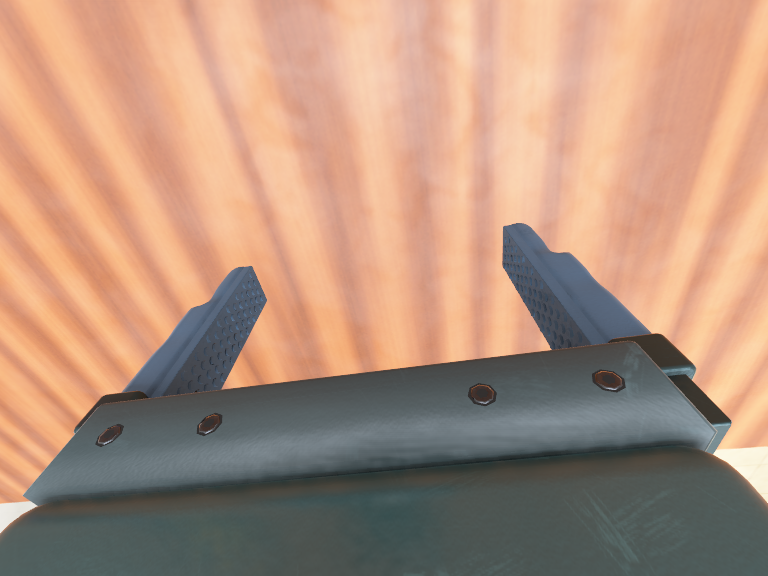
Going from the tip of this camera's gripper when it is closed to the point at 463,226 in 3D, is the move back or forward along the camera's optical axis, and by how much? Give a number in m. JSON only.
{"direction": "forward", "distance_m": 0.084}

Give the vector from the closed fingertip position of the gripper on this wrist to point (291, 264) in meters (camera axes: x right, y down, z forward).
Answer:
(-0.067, -0.008, 0.104)

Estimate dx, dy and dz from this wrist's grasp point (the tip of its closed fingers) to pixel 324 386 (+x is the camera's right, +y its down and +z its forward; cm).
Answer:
(-0.8, 3.0, -8.6)

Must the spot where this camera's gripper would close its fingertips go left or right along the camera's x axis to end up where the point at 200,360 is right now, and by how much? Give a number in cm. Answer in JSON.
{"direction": "left", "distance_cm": 5.6}

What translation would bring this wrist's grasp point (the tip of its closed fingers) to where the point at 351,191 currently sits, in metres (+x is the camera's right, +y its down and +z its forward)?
(-0.018, -0.054, 0.072)

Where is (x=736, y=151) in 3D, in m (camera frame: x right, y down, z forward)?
(0.215, -0.083, 0.205)

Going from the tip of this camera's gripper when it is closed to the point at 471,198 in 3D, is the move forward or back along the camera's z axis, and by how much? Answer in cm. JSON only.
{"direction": "forward", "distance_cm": 7.3}

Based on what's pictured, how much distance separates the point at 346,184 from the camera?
0.222 metres

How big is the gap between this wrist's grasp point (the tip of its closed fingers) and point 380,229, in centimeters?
9.2

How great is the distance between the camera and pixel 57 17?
7.01 inches

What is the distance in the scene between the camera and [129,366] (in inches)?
12.65

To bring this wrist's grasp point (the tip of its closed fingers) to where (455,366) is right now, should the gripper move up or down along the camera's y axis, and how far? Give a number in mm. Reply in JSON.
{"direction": "down", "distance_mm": 25}

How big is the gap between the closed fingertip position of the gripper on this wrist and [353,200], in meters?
0.092

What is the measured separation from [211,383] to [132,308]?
0.230 m

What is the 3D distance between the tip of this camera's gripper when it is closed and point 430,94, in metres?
0.113

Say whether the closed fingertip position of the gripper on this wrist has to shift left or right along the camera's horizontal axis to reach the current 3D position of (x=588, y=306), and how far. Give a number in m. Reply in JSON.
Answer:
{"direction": "right", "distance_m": 0.058}

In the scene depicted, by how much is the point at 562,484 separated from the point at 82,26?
0.928 feet

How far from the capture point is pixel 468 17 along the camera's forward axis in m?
0.174

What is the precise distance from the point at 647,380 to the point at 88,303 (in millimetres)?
368

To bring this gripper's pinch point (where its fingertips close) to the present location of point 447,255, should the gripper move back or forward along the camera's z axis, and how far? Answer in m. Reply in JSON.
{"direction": "forward", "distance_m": 0.096}
